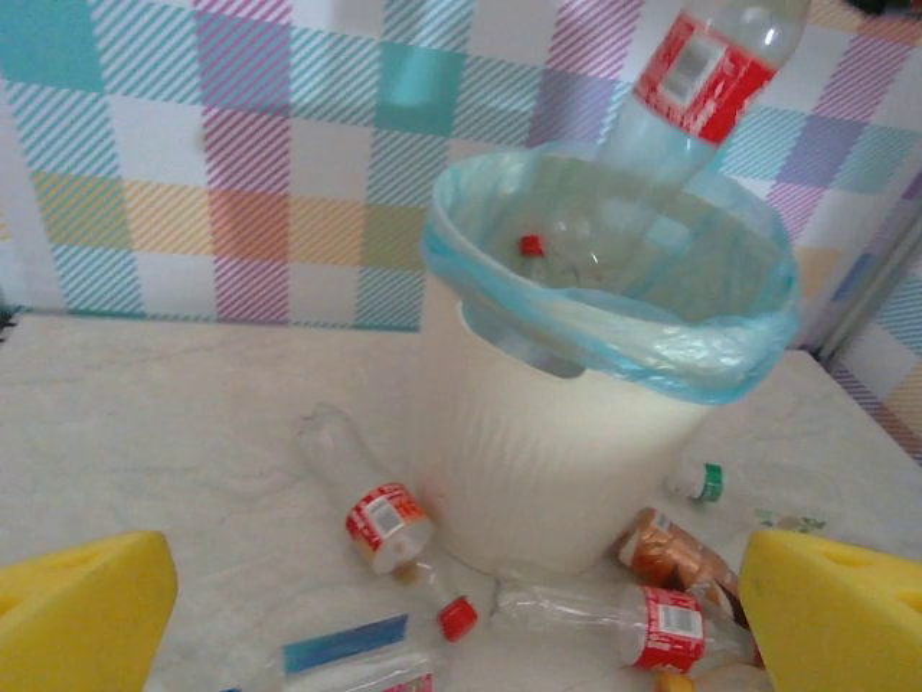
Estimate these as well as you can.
To fit around the red Coca-Cola label located at (699, 82), the fingers should spread 6 cm.
From the lens, the red Coca-Cola label located at (699, 82) is about 29 cm away.
